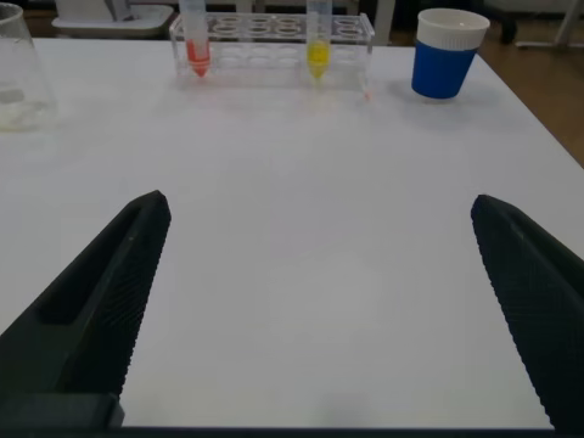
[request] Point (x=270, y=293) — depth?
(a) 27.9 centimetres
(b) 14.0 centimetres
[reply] a
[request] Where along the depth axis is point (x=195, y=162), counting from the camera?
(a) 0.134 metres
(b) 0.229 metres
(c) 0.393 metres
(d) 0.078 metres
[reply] c
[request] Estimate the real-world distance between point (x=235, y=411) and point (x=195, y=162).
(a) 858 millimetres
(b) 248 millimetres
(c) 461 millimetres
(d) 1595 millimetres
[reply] b
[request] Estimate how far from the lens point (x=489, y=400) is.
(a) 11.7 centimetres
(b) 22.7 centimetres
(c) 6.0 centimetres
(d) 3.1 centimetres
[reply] b
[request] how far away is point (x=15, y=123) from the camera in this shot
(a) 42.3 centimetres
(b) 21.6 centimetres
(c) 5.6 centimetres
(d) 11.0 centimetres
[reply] a
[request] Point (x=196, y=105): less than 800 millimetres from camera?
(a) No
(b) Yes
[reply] b
